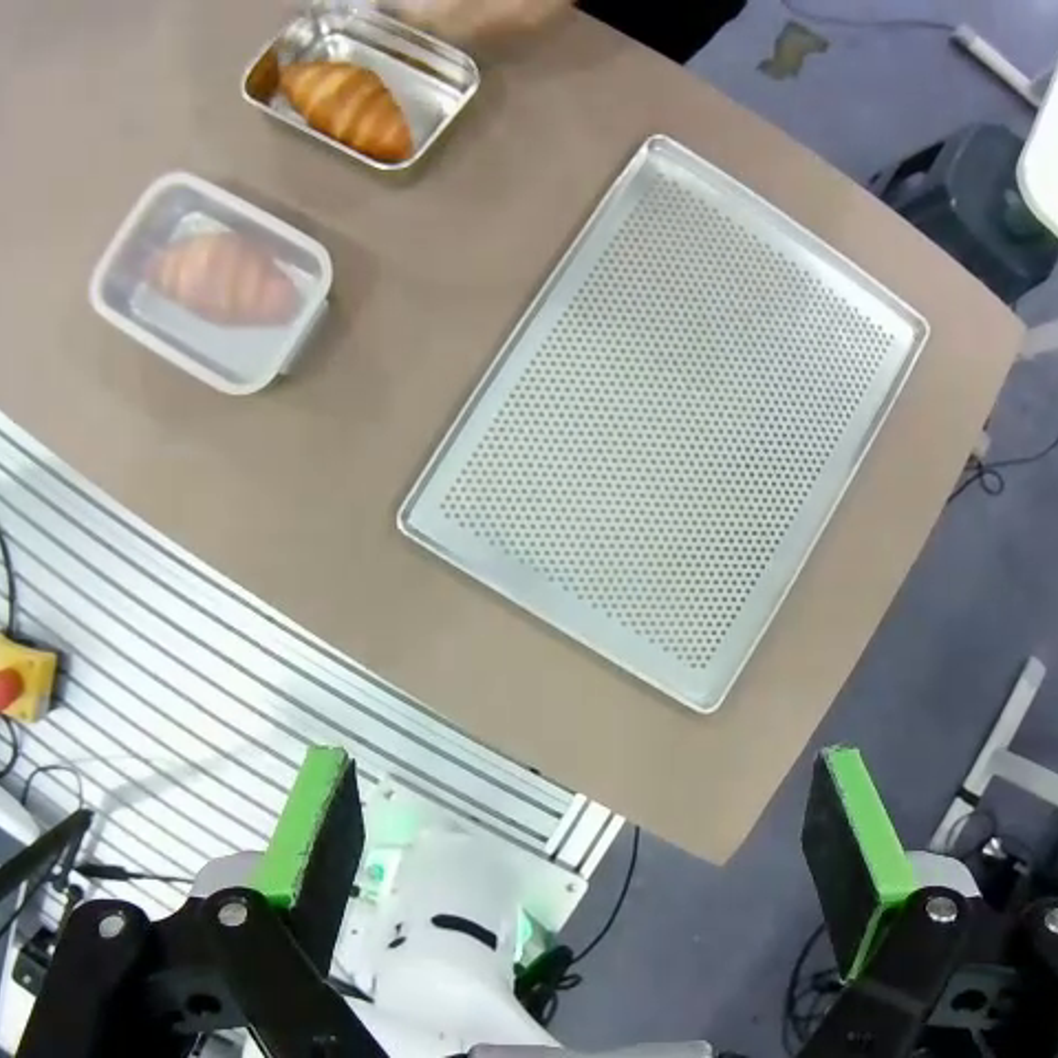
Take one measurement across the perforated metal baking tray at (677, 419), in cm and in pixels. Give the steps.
Physical span ≈ 30.9 cm
Opposite edges: (517, 324), (828, 521)
Apparent span = √((828 − 517)² + (521 − 324)²) = 368 px
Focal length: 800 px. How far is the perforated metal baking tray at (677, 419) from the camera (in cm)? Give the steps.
Depth = focal length × physical span ÷ apparent span = 800 × 30.9 ÷ 368 = 67.2 cm
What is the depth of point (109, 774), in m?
0.74
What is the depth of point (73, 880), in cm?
72.5
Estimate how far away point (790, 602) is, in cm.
66.5
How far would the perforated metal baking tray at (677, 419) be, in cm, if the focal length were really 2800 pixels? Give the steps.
Depth = focal length × physical span ÷ apparent span = 2800 × 30.9 ÷ 368 = 235.1 cm
